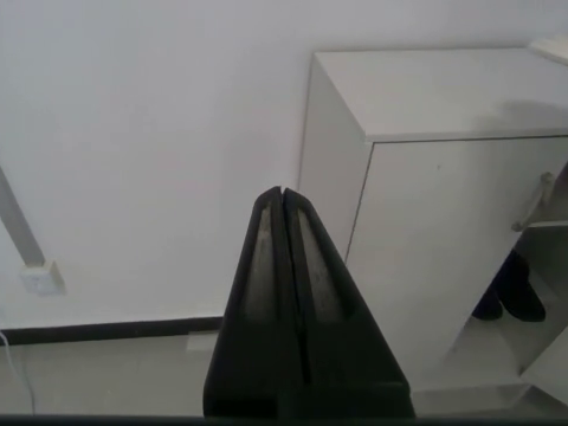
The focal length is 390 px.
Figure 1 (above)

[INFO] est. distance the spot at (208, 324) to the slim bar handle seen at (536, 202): 30.8 inches
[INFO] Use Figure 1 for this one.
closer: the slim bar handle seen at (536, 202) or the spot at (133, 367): the slim bar handle seen at (536, 202)
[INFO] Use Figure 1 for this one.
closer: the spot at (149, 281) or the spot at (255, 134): the spot at (255, 134)
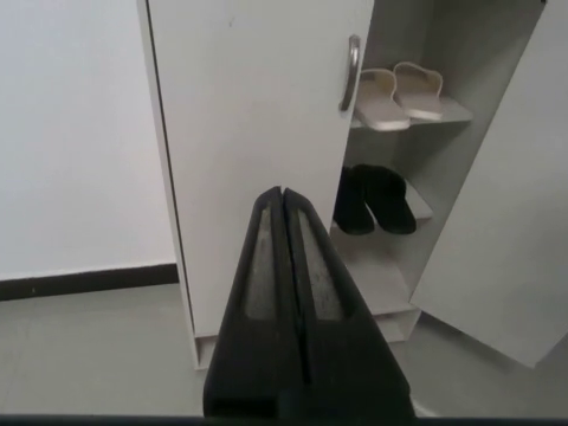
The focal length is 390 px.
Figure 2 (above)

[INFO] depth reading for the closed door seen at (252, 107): 18.1 inches
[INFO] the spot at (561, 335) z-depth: 27.3 inches
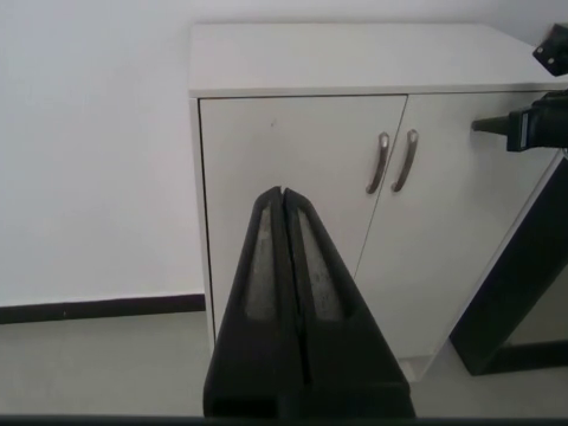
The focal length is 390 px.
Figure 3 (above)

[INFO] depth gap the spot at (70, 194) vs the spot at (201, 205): 11.3 inches
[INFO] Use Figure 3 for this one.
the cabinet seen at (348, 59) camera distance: 19.6 inches
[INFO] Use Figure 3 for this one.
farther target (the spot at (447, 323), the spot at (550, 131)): the spot at (447, 323)
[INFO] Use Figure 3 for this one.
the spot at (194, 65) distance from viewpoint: 17.6 inches
